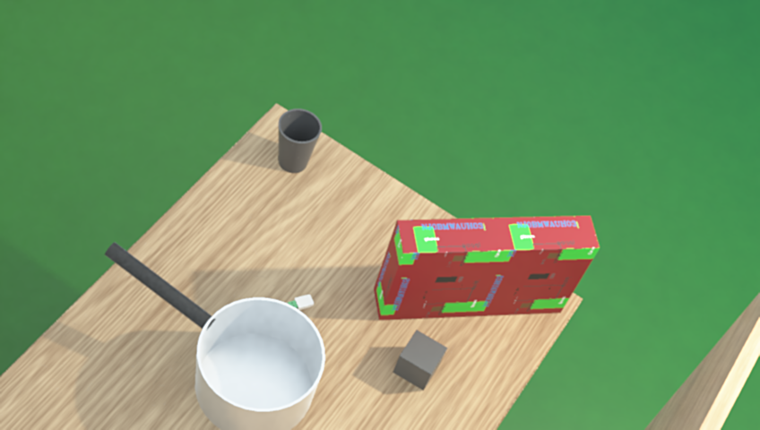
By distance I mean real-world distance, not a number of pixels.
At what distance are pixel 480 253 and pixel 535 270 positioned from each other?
10.7cm

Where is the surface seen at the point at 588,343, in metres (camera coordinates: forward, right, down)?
(2.567, 0.439, 0.271)

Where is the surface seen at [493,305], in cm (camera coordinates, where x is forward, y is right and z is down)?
(180.9, 16.8, 13.5)

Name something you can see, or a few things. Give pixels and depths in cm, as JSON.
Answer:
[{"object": "cube", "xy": [419, 359], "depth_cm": 171.1}, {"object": "pot", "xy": [246, 356], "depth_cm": 171.8}]

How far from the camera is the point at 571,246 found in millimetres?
1704

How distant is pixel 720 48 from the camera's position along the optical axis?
3157 millimetres

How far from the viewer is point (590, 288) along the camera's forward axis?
2650 millimetres

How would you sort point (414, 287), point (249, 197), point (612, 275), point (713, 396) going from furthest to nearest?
1. point (612, 275)
2. point (249, 197)
3. point (414, 287)
4. point (713, 396)

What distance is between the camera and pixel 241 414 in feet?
5.212

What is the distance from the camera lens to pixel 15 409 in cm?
161.5

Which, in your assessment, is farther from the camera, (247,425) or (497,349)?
(497,349)

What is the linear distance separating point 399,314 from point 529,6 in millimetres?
1532

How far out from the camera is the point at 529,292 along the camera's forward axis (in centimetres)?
179.1

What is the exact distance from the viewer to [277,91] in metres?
2.804

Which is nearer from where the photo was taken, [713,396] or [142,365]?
[713,396]

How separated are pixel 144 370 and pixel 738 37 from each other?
2086 mm

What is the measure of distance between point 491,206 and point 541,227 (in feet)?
3.330

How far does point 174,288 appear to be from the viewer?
1642 mm
